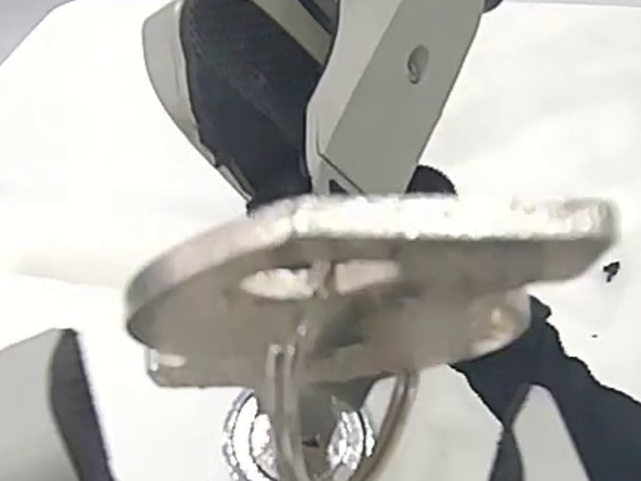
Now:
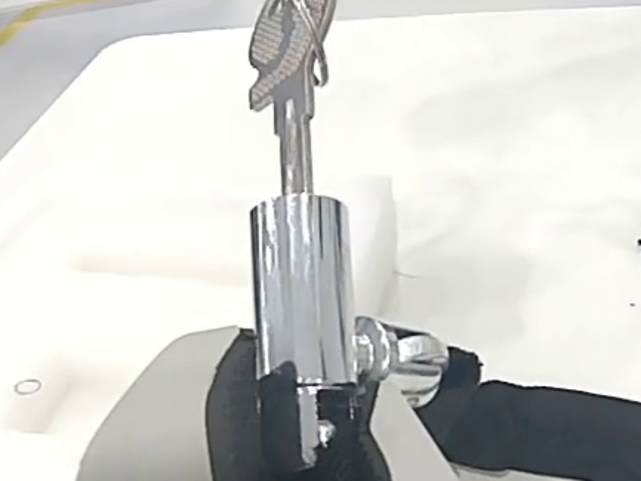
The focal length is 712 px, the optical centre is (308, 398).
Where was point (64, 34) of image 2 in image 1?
out of view
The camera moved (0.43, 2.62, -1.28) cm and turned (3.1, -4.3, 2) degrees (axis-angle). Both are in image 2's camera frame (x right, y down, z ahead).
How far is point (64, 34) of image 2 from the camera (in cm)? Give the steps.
In image 1: out of view, so can't triangulate
Depth by eye: about 261.3 cm
